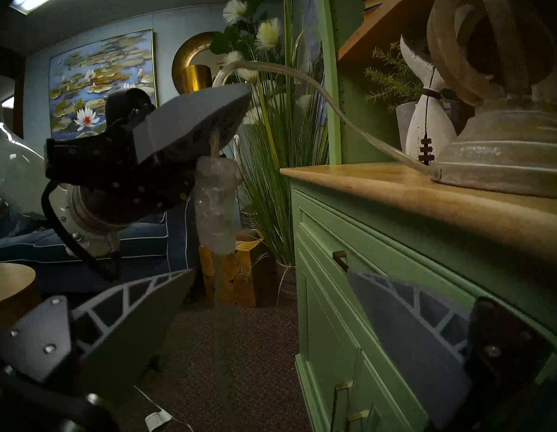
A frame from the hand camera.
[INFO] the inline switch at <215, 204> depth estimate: 132 mm
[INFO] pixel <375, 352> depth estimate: 262 mm
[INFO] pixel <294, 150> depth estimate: 1041 mm
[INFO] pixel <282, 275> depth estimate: 1328 mm
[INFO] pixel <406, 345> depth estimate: 69 mm
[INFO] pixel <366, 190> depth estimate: 207 mm
